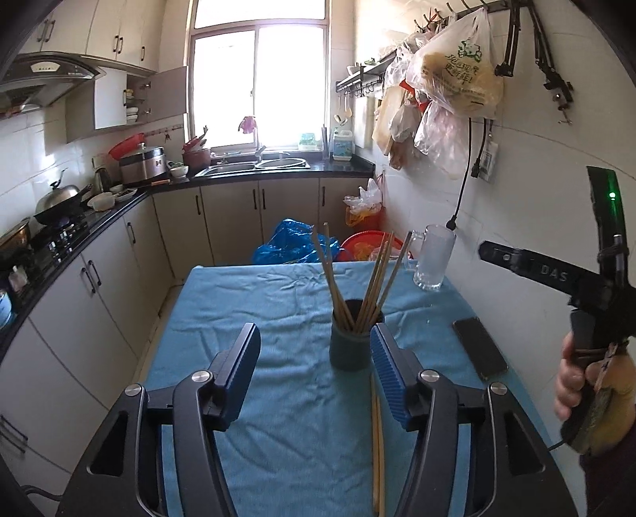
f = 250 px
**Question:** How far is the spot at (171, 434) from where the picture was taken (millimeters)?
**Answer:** 252 mm

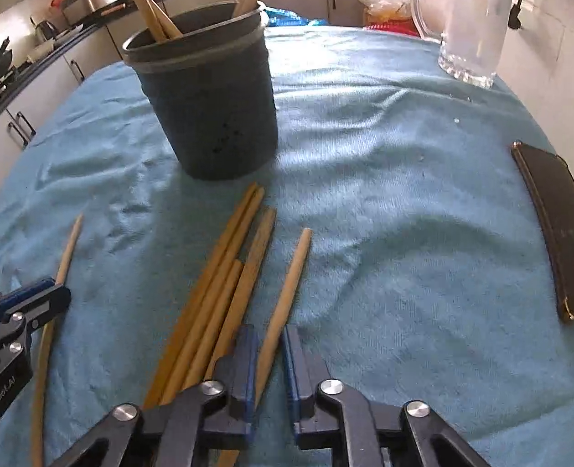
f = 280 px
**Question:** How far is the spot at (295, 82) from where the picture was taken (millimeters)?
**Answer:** 245 mm

